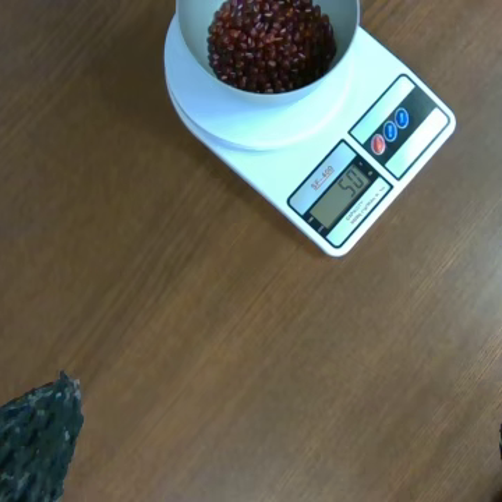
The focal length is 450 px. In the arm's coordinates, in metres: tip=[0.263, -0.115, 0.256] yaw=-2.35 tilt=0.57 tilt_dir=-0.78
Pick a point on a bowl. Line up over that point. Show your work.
Bowl: at (194, 32)
Going straight down, the gripper lands at: (296, 331)
Gap right in the image ≈ -0.074 m
Gap up in the image ≈ 0.209 m
Image right, in the arm's axes = (cos(yaw), sin(yaw)) = (cos(-2.35), sin(-2.35)) = (-0.703, -0.711)
Image up, in the arm's axes = (-sin(yaw), cos(yaw)) = (0.711, -0.703)
Move = gap right × image right + gap up × image up = -0.074 × (-0.703, -0.711) + 0.209 × (0.711, -0.703) = (0.201, -0.094) m
Target = tip + move = (0.263, -0.115) + (0.201, -0.094) = (0.464, -0.209) m
Distance to move = √(0.201² + (-0.094)²) = 0.222 m
Lined up before the move (within 0.02 m)? 0.222 ≥ 0.02, so no
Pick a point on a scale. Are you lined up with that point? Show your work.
Scale: at (328, 152)
Going straight down, the gripper lands at: (296, 331)
Gap right in the image ≈ 0.023 m
Gap up in the image ≈ 0.139 m
Image right, in the arm's axes = (cos(yaw), sin(yaw)) = (cos(-2.35), sin(-2.35)) = (-0.703, -0.711)
Image up, in the arm's axes = (-sin(yaw), cos(yaw)) = (0.711, -0.703)
Move = gap right × image right + gap up × image up = 0.023 × (-0.703, -0.711) + 0.139 × (0.711, -0.703) = (0.083, -0.114) m
Target = tip + move = (0.263, -0.115) + (0.083, -0.114) = (0.346, -0.229) m
Distance to move = √(0.083² + (-0.114)²) = 0.141 m
Lined up (within 0.02 m)? 0.141 ≥ 0.02, so no
